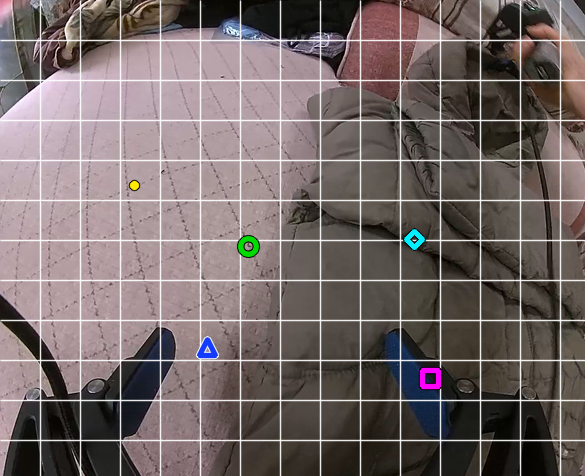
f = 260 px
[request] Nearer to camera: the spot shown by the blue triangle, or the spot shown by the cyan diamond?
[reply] the spot shown by the blue triangle
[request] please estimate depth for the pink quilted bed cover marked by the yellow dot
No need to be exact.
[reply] 7 inches
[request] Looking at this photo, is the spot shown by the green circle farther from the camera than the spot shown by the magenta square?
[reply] yep
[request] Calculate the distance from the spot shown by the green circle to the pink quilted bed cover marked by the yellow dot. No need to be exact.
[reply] 4 inches
